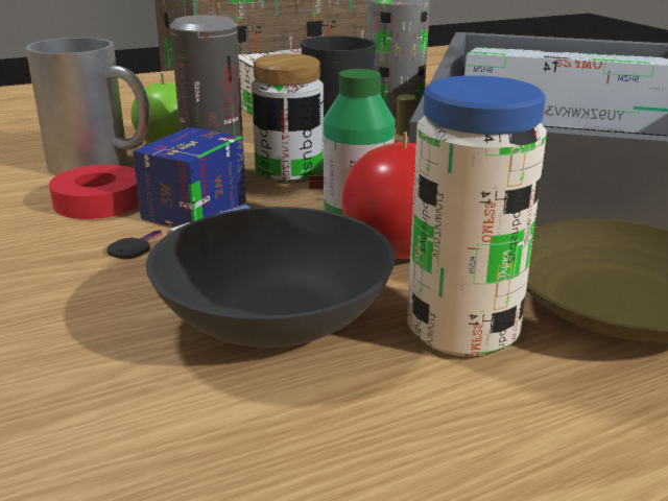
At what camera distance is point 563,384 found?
0.40 m

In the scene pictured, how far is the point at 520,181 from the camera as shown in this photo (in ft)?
1.22

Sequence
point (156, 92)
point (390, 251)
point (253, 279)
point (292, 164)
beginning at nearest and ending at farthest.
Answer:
point (390, 251)
point (253, 279)
point (292, 164)
point (156, 92)

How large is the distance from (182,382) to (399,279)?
0.549 feet

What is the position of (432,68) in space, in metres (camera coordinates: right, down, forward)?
(0.138, -0.255, 1.056)

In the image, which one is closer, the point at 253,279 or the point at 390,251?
the point at 390,251

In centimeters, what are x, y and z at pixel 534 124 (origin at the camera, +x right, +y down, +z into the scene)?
(9.8, -6.2, 36.7)

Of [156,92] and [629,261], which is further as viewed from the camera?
[156,92]

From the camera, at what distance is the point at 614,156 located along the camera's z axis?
1.773ft

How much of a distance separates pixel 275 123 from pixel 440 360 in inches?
11.40

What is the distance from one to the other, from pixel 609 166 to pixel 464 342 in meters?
0.22

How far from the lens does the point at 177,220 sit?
569 millimetres

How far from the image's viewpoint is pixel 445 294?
15.79 inches

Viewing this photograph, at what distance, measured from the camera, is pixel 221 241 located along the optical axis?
49.1cm

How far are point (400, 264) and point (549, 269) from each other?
10.0 cm

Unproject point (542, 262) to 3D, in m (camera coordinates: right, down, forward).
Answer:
(0.137, 0.008, 0.496)

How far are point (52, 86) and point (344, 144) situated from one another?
0.858 feet

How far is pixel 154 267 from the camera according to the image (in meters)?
0.43

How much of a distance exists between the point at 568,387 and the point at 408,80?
18.26 inches

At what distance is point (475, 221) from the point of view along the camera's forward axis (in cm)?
37.8

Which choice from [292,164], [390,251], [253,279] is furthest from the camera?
[292,164]

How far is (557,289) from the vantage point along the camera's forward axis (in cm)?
48.0

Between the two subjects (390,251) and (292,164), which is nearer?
(390,251)
